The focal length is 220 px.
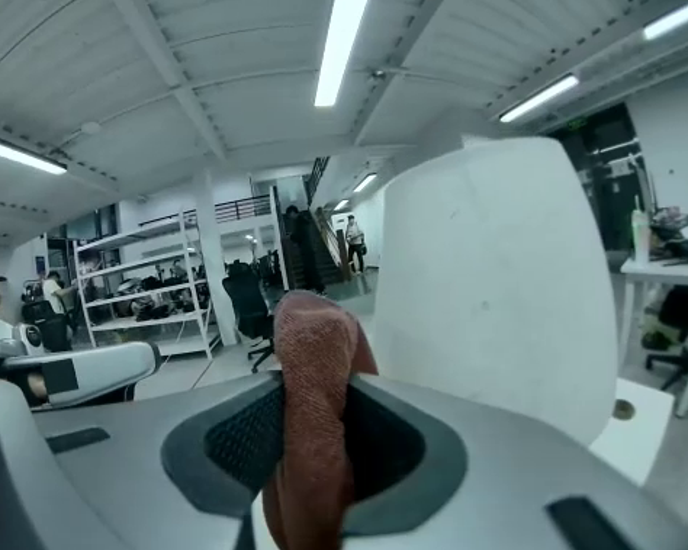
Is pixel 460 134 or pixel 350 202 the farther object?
pixel 350 202

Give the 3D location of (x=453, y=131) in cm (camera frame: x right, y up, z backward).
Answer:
(162.9, 202.6, -268.3)

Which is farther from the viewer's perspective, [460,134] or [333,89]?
[460,134]

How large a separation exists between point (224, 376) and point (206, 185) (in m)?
2.63

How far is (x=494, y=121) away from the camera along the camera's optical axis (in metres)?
2.70

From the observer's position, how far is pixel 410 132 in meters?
3.25

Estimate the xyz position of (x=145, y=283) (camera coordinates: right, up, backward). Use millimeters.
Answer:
(-2724, -152, -2326)

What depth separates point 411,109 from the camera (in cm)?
258.0

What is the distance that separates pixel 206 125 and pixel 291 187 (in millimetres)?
3232

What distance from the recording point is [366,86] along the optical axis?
2.04 metres

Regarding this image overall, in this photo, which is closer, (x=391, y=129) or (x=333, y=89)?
(x=333, y=89)

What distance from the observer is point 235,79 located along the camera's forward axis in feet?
4.89

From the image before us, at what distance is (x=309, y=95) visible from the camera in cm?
203.1

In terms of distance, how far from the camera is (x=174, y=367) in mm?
2160

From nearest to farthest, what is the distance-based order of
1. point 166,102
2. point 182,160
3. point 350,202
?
1. point 166,102
2. point 182,160
3. point 350,202

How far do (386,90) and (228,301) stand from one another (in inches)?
130.14

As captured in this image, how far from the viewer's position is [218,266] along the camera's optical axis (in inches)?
110.26

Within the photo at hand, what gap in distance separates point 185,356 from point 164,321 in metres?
0.60

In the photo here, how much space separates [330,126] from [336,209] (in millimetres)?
2309

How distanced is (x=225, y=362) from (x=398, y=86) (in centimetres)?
389.6

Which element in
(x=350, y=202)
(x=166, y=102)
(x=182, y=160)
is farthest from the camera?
(x=350, y=202)

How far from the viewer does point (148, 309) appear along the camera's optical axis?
2.40 metres

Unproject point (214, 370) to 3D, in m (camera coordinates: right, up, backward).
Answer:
(-1.444, -1.114, -2.124)
